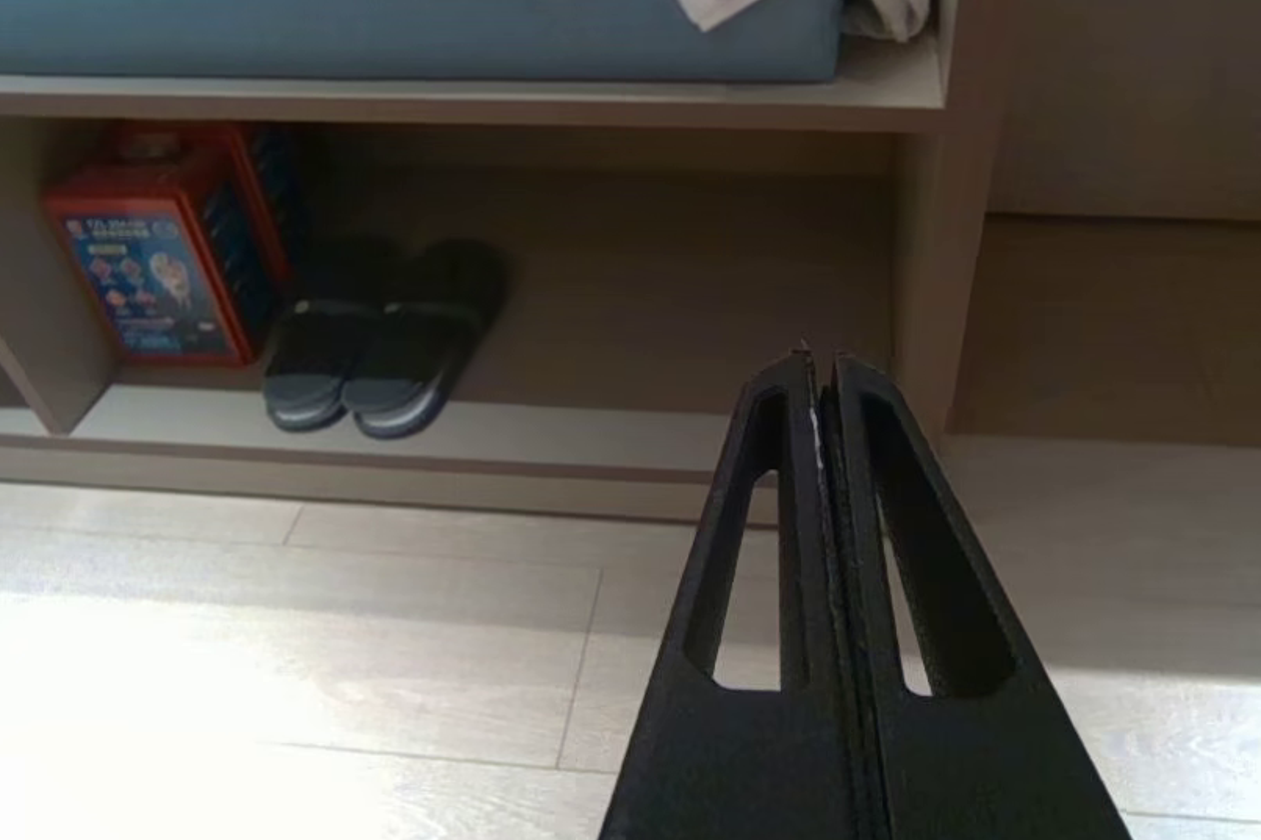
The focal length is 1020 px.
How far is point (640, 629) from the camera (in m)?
0.887
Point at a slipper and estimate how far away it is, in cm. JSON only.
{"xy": [431, 330], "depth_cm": 101.3}
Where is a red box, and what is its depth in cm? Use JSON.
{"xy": [152, 221], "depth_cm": 91.6}
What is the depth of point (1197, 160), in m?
1.214
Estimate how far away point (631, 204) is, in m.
1.208
